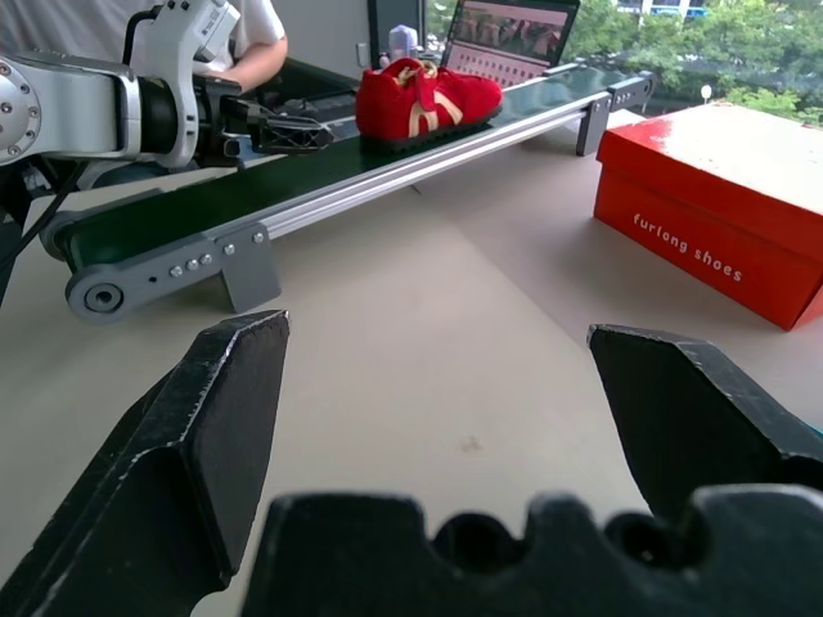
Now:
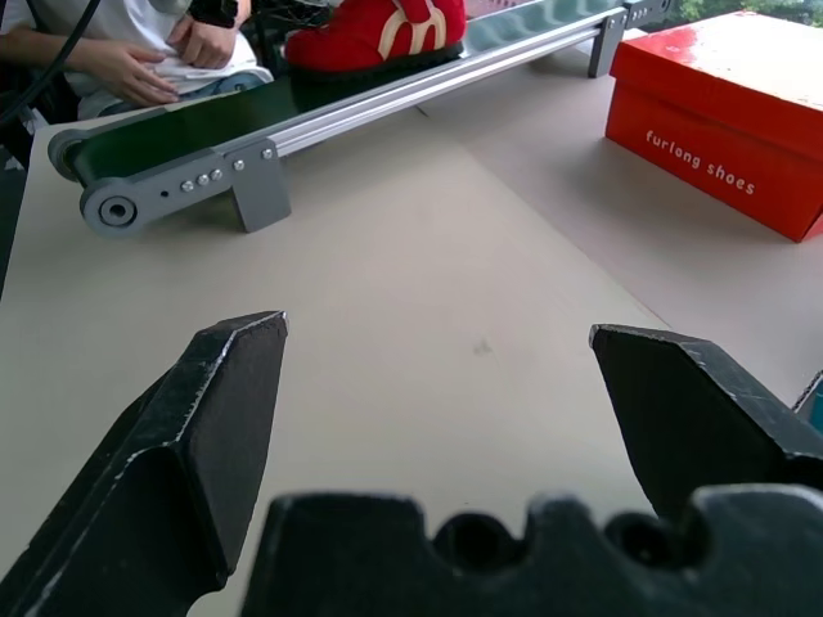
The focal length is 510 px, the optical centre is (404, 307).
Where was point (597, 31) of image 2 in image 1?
[583, 114]
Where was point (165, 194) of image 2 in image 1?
[153, 280]
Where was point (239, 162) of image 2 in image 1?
[230, 246]
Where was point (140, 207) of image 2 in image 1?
[127, 293]
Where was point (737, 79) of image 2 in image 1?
[718, 171]
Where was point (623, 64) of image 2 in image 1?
[608, 151]
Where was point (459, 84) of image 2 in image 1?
[453, 164]
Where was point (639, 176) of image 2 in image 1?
[628, 258]
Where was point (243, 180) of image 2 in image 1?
[233, 264]
